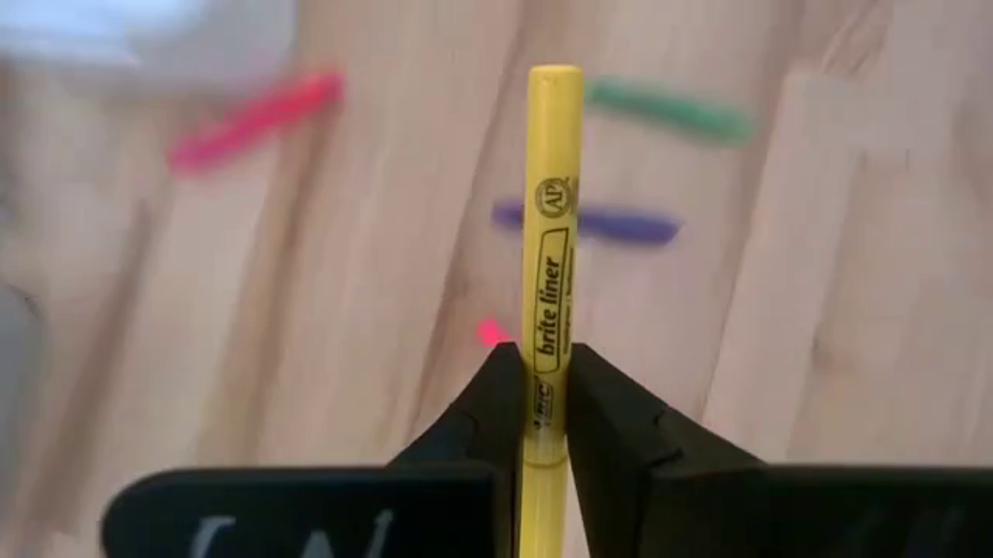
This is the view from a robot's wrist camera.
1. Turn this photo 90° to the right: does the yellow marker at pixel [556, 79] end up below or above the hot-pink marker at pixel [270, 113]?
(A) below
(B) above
(A) below
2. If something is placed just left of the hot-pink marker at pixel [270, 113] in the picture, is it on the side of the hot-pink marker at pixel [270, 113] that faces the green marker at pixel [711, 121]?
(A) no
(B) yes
(A) no
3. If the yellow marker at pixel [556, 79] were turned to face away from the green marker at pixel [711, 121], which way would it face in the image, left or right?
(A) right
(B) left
(B) left
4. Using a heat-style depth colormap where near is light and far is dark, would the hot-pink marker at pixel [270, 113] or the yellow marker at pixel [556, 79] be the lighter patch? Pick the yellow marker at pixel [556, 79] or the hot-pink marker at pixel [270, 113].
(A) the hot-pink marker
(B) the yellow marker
(B) the yellow marker
